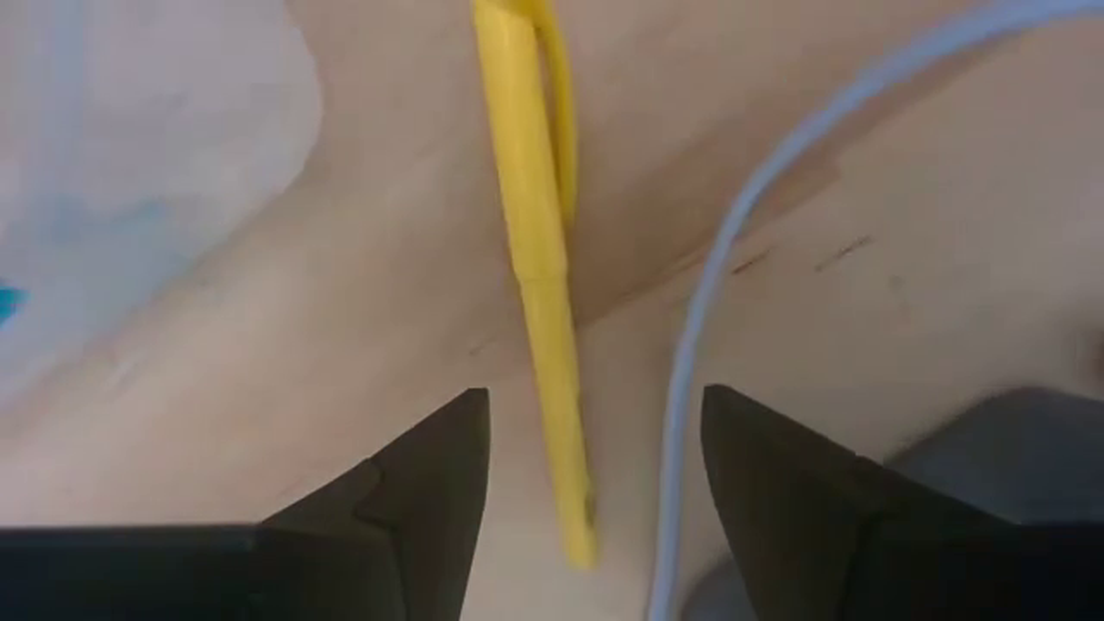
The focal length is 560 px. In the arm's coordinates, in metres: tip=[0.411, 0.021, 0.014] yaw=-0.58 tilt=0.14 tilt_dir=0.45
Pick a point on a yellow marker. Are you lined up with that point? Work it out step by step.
Yellow marker: pixel (537, 259)
Going straight down, the gripper lands at: (585, 373)
Offset right in the picture ~ -0.011 m
Offset up in the picture ~ 0.028 m
Picture right, in the arm's axes = (cos(yaw), sin(yaw)) = (cos(-0.58), sin(-0.58)) = (0.836, -0.548)
Picture up, in the arm's axes = (-sin(yaw), cos(yaw)) = (0.548, 0.836)
Move = offset right * picture right + offset up * picture up = -0.011 * (0.836, -0.548) + 0.028 * (0.548, 0.836) = (0.006, 0.029) m
New position = tip + move = (0.411, 0.021) + (0.006, 0.029) = (0.417, 0.050) m
Length of the move = sqrt(0.006**2 + 0.029**2) = 0.030 m
Lined up (within 0.02 m)? 0.030 >= 0.02, so no
